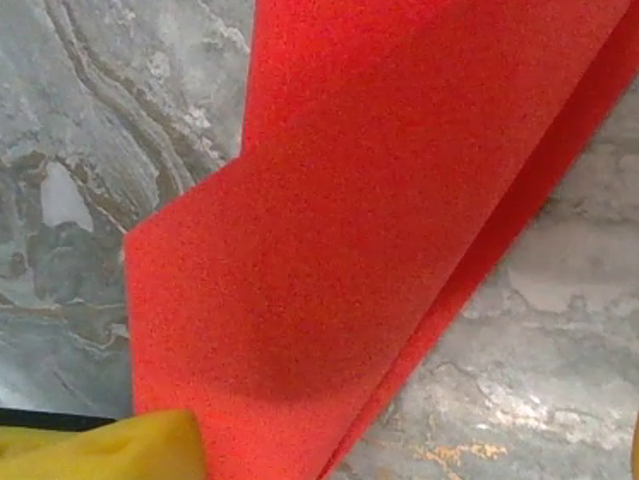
| the spot at pixel (504, 165) depth | 8.6 cm |
| depth of the spot at pixel (57, 259) | 18.9 cm |
| distance camera to the spot at pixel (424, 355) | 12.0 cm |
| the spot at pixel (77, 468) camera distance | 8.0 cm |
| depth at the spot at pixel (614, 232) | 9.4 cm |
| depth order the spot at pixel (242, 150) vs the spot at pixel (350, 18) - farther | the spot at pixel (242, 150) |
